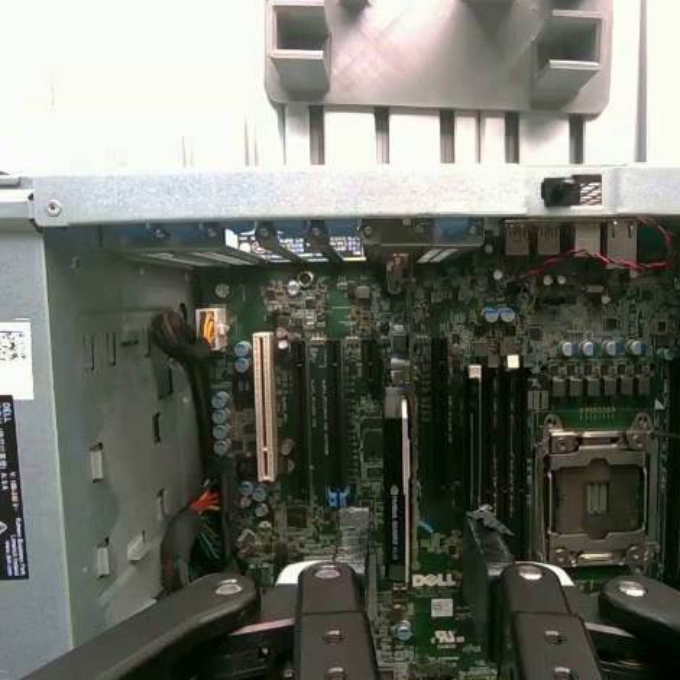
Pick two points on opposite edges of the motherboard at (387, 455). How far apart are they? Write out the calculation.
Real span: about 27.2 cm
Endpoints: (219, 463), (670, 444)
Span in pixels = sqrt((670 - 219)^2 + (463 - 444)^2) = 451 px
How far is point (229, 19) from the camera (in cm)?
33.7
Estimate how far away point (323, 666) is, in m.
0.075
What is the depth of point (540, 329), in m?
0.337
